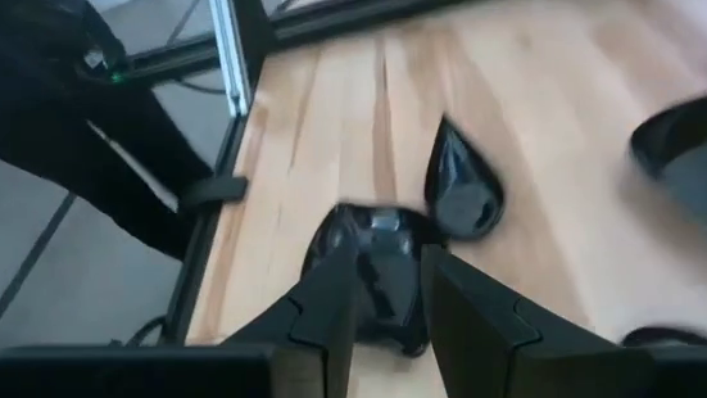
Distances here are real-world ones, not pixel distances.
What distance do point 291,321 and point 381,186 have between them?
245 mm

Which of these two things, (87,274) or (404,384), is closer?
(404,384)

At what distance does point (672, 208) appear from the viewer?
0.23m

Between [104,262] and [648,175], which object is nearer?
[648,175]

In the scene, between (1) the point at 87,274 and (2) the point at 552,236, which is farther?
(1) the point at 87,274

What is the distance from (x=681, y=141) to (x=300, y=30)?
39.0cm

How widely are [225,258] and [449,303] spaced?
0.25 m

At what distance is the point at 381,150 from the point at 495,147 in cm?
8.6

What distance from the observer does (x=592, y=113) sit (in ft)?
0.98

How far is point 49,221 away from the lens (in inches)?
63.42

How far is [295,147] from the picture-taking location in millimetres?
368

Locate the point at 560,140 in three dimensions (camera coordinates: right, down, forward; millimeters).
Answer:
(144, -41, 290)

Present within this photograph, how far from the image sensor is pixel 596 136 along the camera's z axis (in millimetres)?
283

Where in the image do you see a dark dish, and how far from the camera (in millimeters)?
(375,271), 236 millimeters

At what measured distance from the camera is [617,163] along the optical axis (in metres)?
0.27

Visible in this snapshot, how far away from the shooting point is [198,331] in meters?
0.27

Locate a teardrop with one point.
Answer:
(463, 194)

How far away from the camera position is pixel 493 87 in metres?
0.35

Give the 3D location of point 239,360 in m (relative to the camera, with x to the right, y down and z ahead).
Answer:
(-0.010, 0.014, 0.035)
